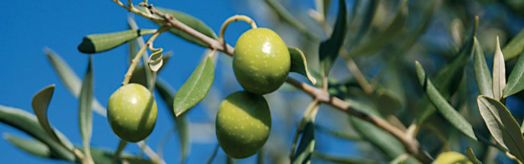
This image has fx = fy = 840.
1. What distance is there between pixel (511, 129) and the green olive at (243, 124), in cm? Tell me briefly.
~8.3cm
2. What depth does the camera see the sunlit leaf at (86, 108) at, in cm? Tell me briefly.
It's roughly 33.3cm from the lens.
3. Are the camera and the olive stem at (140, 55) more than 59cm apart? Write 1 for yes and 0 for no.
0
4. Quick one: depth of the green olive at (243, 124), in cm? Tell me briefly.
Around 26.6cm.
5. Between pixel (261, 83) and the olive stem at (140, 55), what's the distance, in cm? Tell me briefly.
It comes to 4.7cm.
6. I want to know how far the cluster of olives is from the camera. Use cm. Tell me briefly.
Around 26.0cm.
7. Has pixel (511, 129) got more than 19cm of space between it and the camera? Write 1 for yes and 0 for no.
1
